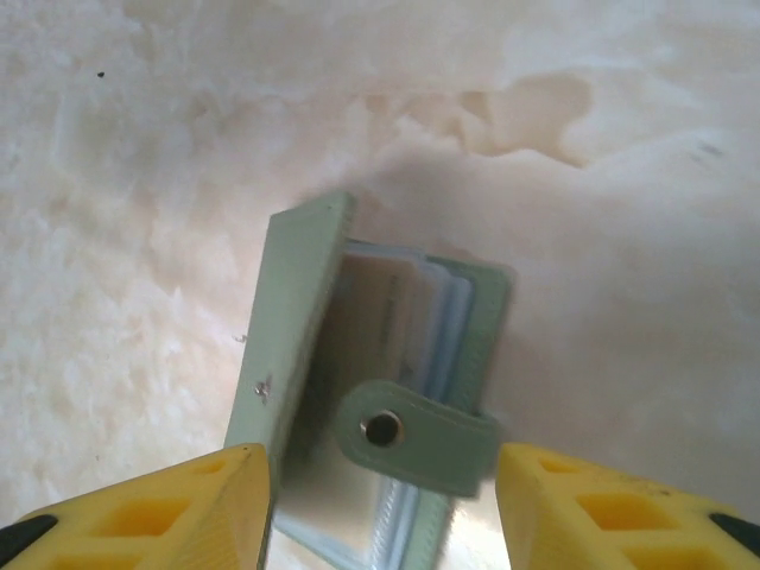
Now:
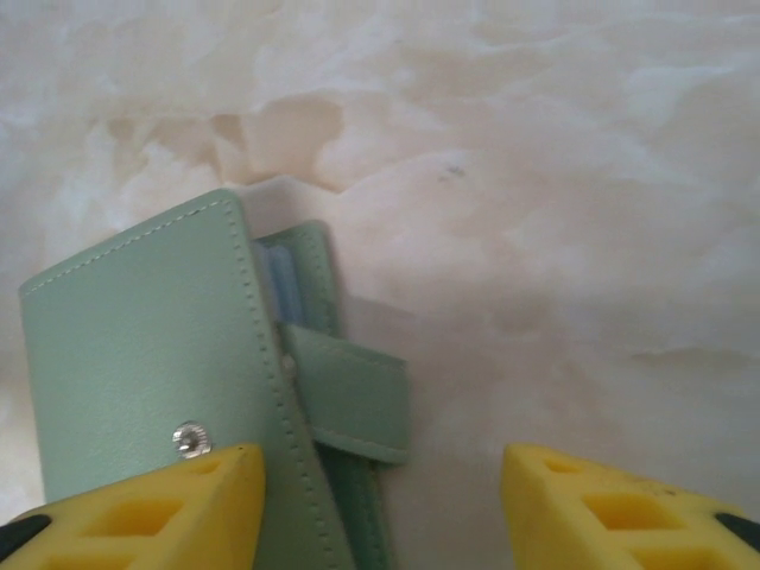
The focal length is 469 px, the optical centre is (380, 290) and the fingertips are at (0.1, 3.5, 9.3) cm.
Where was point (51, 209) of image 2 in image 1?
[316, 172]
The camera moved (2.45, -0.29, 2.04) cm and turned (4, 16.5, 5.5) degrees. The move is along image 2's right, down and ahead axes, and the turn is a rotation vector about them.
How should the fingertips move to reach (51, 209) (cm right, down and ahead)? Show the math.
Same point in image 1: (316, 172)
Lens distortion: small
Corrected for the turn = (316, 172) rotated by (-4, -16.5, -5.5) degrees = (160, 211)
Shift in x = 160 - 51 = 109 px
Pixels from centre = 160 - 380 = -220 px
Depth = (focal length * move right - pixels from centre * move ahead) / shift = (469 * 2.45 - (-220) * 2.04) / 109 = (1149.05 - (-448.8)) / 109 = 1597.85 / 109 = 14.7 cm
Right of the camera ≈ -10.5 cm
Down from the camera ≈ -2.6 cm
Offset = (right, down, depth) - fingertips = (-10.5, -2.6, 14.7) - (0.1, 3.5, 9.3) = (-10.6, -6.1, 5.4) cm
Is that point where the fingertips would close? no
